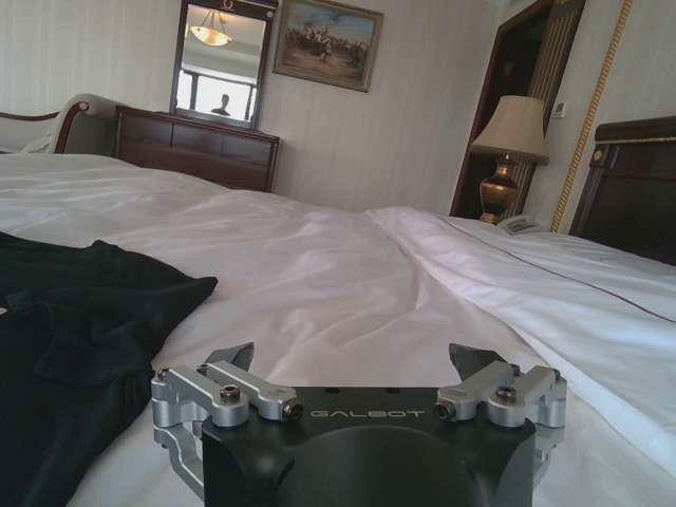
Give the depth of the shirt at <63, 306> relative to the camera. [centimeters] That's 34.2 cm.
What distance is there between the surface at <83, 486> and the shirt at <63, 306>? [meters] I get 0.168 m.
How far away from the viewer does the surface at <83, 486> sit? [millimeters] I'd estimate 227 mm.
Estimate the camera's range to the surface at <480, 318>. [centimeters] 60.4 cm.
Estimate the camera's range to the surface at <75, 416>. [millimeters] 263 mm.
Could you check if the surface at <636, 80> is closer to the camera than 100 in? Yes.
